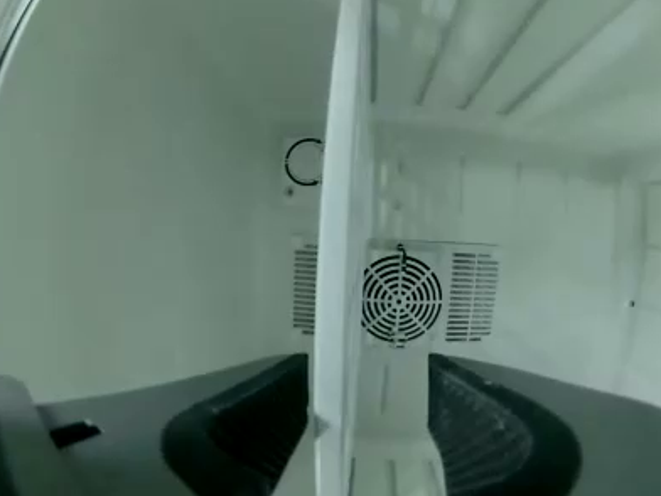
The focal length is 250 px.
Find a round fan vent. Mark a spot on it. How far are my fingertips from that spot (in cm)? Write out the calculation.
Where the fingertips would meet: pixel (351, 356), depth ≈ 10.7 cm
Round fan vent: pixel (402, 299), depth ≈ 23.6 cm
Forward = object depth - fingertip depth = 23.6 - 10.7 = 12.9 cm
Right of the fingertips ≈ 4.0 cm
Down from the fingertips ≈ 0.7 cm
Straight-line distance = √(forward² + right² + down²) = √(12.9² + 4.0² + 0.7²) = 13.5 cm
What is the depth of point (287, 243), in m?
0.24
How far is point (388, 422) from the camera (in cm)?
23.2
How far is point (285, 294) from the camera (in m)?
0.24
